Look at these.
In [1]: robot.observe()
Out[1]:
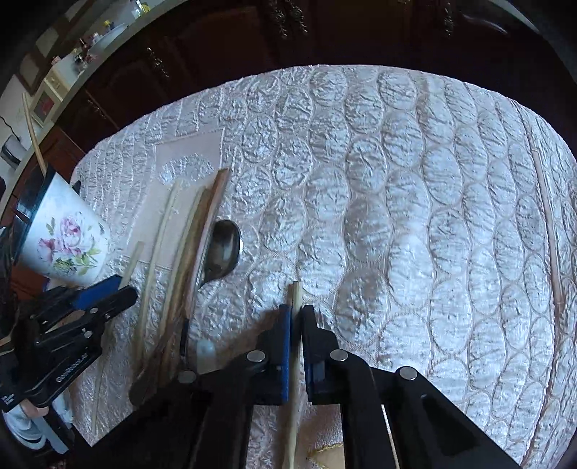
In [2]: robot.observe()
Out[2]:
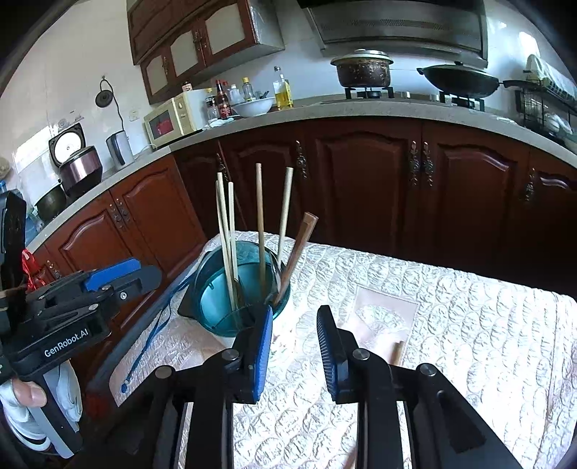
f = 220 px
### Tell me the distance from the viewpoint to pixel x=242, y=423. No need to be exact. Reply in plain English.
Seen from the camera, pixel x=242, y=423 lies at a depth of 22 cm.

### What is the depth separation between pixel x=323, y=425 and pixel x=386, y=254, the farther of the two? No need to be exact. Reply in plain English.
Compared with pixel x=323, y=425, pixel x=386, y=254 is farther from the lens by 65 cm.

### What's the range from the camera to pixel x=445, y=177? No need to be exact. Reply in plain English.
The depth at pixel x=445, y=177 is 55 cm.

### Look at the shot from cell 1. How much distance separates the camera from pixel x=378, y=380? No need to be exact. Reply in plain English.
In camera coordinates, pixel x=378, y=380 has a depth of 7 cm.

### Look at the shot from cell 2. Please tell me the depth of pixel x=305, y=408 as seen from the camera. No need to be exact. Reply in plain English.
The distance between the lens and pixel x=305, y=408 is 23 cm.

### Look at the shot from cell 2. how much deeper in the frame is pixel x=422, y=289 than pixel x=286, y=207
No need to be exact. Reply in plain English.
Taking pixel x=286, y=207 as the reference, pixel x=422, y=289 is farther away by 5 cm.

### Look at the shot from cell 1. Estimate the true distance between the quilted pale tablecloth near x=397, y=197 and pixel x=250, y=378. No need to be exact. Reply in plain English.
The segment joining the quilted pale tablecloth near x=397, y=197 and pixel x=250, y=378 has a length of 13 cm.

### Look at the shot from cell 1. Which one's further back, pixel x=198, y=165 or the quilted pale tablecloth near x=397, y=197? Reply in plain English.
Comparing the quilted pale tablecloth near x=397, y=197 and pixel x=198, y=165, the more distant object is pixel x=198, y=165.

